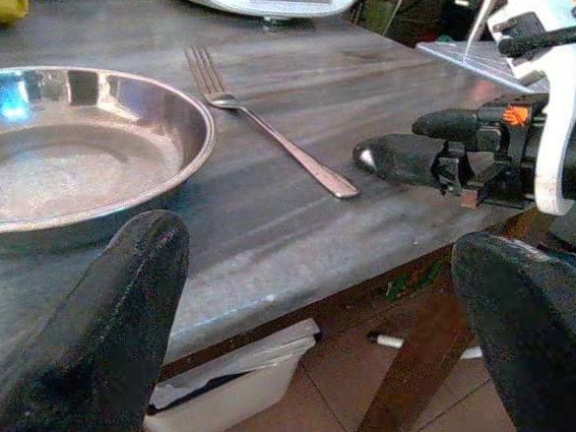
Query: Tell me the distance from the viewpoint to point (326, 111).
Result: 33.8 cm
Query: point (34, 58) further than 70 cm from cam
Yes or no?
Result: no
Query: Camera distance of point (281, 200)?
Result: 23.0 cm
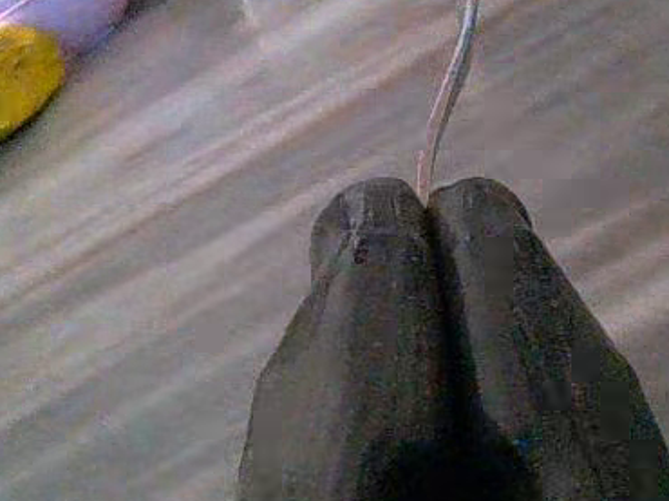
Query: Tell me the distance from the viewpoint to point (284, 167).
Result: 27.2 cm
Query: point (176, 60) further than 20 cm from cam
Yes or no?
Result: yes
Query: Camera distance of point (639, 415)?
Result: 6.3 cm
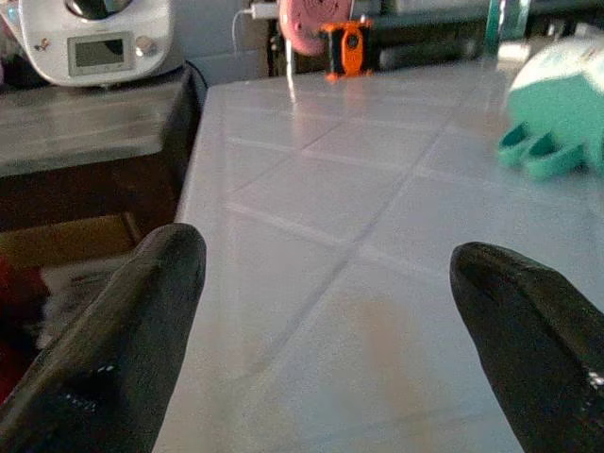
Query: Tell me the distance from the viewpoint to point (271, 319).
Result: 16.0 cm
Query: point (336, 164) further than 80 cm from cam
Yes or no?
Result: no
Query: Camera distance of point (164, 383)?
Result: 7.4 cm
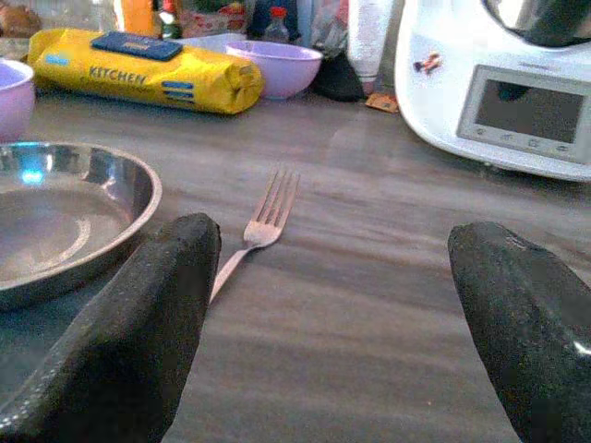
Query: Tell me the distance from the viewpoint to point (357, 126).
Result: 46.6 cm
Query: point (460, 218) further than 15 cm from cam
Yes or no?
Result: yes
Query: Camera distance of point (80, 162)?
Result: 25.2 cm
